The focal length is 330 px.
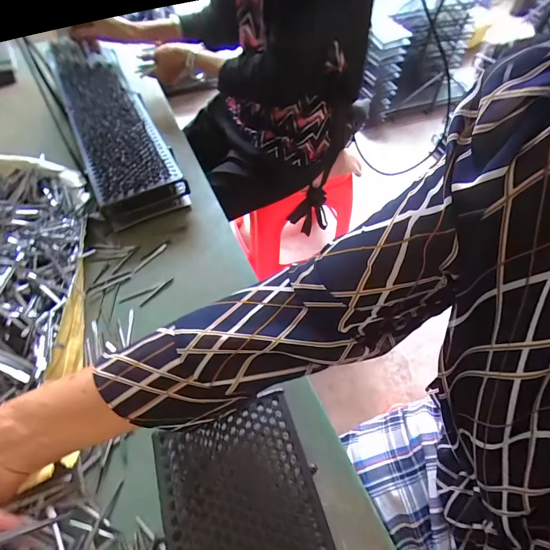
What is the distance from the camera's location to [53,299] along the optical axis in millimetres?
444

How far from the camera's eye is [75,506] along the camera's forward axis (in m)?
0.363

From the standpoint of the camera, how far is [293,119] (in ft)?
2.309

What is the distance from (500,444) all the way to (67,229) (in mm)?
623

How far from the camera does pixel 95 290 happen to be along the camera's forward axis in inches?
20.44

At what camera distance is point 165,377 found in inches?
9.93

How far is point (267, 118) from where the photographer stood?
74.7 centimetres

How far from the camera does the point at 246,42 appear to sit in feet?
2.472

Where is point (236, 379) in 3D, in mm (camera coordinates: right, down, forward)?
(-31, 84, 262)

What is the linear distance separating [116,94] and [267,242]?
524mm

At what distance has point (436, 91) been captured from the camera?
6.090ft

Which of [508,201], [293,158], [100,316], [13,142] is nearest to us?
[508,201]

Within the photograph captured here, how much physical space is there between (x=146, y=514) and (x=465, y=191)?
0.434 meters

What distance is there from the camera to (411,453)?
0.423 m

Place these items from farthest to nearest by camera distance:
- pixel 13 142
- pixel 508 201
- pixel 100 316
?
pixel 13 142 > pixel 100 316 > pixel 508 201

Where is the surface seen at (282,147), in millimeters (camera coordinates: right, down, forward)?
(17, -280, 721)

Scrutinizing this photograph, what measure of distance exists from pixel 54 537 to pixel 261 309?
34.9 cm

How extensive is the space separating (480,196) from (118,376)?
26.8cm

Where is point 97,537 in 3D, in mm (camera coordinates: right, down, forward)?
(-190, 280, 349)

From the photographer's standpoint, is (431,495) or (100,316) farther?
(100,316)

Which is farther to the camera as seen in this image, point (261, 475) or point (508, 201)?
point (261, 475)

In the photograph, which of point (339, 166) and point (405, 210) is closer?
point (405, 210)

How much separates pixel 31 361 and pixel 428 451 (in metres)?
0.506
